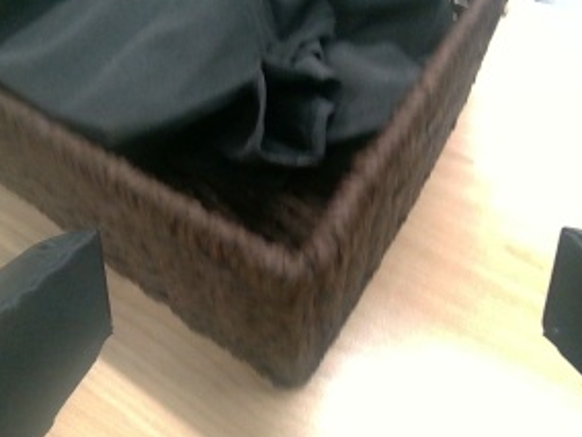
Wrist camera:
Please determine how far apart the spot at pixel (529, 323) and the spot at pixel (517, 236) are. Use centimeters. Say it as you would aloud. Five centimetres.
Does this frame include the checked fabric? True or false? False.
